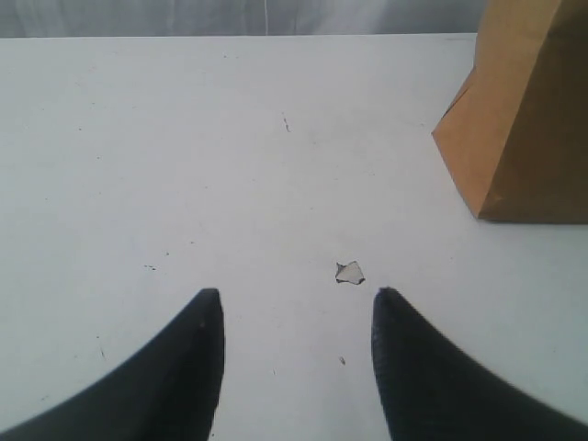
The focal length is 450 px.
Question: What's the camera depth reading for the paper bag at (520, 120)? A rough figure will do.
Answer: 0.34m

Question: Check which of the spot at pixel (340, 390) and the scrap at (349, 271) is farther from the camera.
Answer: The scrap at (349, 271)

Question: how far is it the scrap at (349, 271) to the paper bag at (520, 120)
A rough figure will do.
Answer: 0.17m

